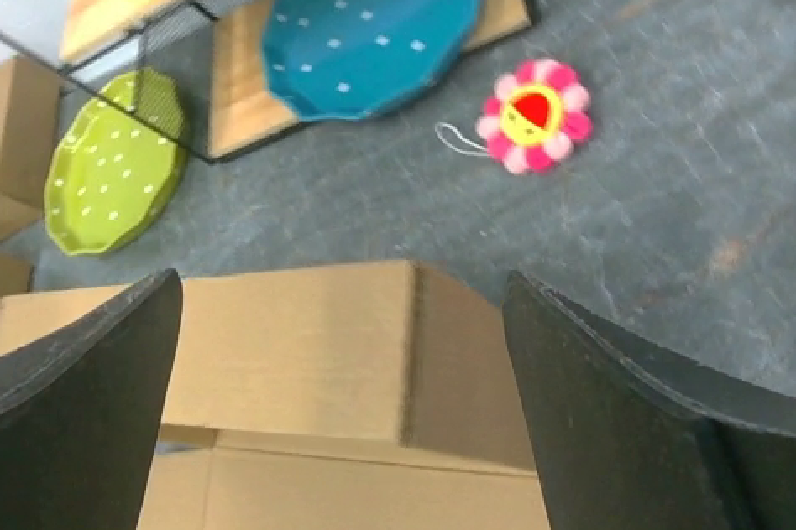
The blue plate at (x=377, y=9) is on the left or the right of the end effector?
right
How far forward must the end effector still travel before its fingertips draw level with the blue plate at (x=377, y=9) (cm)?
35.3
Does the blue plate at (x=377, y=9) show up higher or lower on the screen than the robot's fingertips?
higher
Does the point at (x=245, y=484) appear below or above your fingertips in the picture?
below
